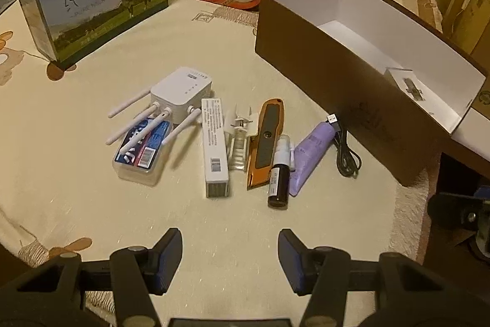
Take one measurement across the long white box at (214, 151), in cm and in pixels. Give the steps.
Actual size ≈ 13.4 cm
Edge pixels: (211, 97), (218, 198)
Apparent size = √((218 − 211)² + (198 − 97)²) = 101 px
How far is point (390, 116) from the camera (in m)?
0.360
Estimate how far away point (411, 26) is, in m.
0.474
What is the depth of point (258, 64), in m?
0.516
